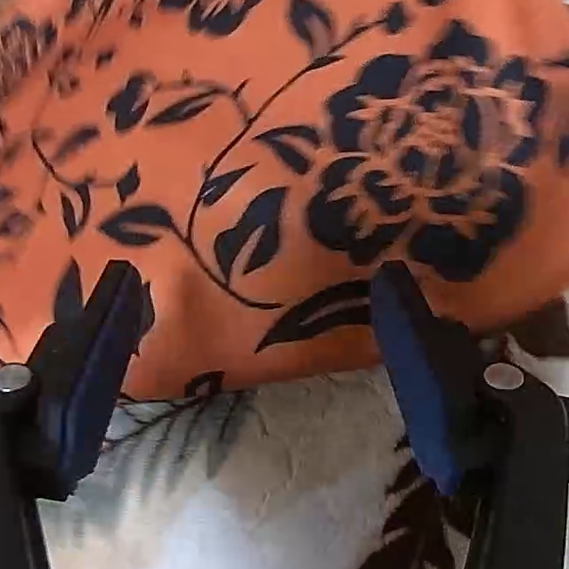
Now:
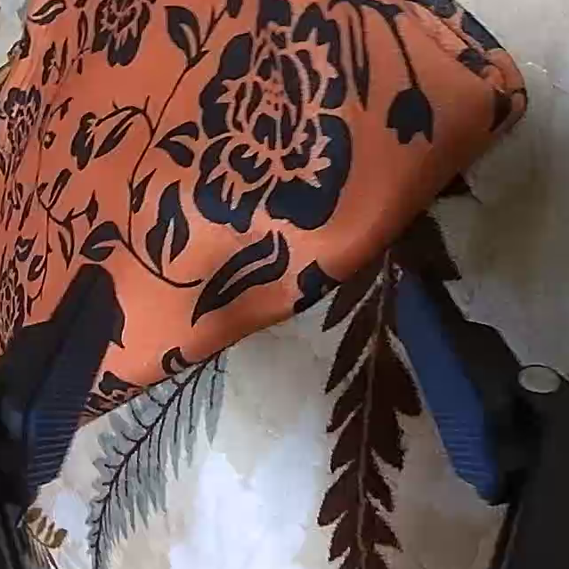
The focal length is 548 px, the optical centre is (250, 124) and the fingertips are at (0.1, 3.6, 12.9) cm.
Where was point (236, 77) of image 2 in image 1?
[381, 97]
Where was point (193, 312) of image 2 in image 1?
[263, 337]
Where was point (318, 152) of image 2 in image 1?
[486, 205]
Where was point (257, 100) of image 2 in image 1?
[408, 129]
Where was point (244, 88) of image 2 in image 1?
[391, 112]
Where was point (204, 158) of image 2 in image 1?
[327, 172]
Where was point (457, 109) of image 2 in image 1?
out of view
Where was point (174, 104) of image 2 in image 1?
[286, 100]
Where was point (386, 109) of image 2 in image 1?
out of view
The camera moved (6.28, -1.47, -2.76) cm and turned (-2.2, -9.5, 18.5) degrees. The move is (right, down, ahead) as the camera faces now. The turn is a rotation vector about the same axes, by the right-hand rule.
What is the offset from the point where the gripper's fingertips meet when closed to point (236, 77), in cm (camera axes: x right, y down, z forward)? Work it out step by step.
In image 1: (381, 97)
Lens distortion: small
With the camera's turn undone = (381, 97) rotated by (2.2, 9.5, -18.5) degrees = (461, 16)
Shift in x = 461 - 236 = 225 px
Pixels from centre = 461 - 250 = 211 px
Depth = (focal length * move right - pixels from centre * move ahead) / shift = (548 * 6.28 - 211 * (-2.76)) / 225 = (3441.44 - (-582.36)) / 225 = 4023.8 / 225 = 17.9 cm
Right of the camera = (x - centre x) * depth / focal length = (236 - 250) * 17.9 / 548 = -0.5 cm
Down from the camera = (y - centre y) * depth / focal length = (77 - 124) * 17.9 / 548 = -1.5 cm
Offset = (right, down, depth) - fingertips = (-0.5, -1.5, 17.9) - (0.1, 3.6, 12.9) = (-0.6, -5.1, 5.0) cm
If I closed now, would that point be between the fingertips? no
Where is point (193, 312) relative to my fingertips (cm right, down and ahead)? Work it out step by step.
In image 1: (263, 337)
Lens distortion: noticeable, but triangulation still works here
With the camera's turn undone = (263, 337) rotated by (2.2, 9.5, -18.5) degrees = (418, 289)
Shift in x = 418 - 193 = 225 px
Pixels from centre = 418 - 250 = 168 px
Depth = (focal length * move right - pixels from centre * move ahead) / shift = (548 * 6.28 - 168 * (-2.76)) / 225 = (3441.44 - (-463.68)) / 225 = 3905.12 / 225 = 17.4 cm
Right of the camera ~ -1.9 cm
Down from the camera ~ 6.2 cm
Offset = (right, down, depth) - fingertips = (-1.9, 6.2, 17.4) - (0.1, 3.6, 12.9) = (-2.0, 2.6, 4.5) cm
If I closed now, would that point be between the fingertips? no
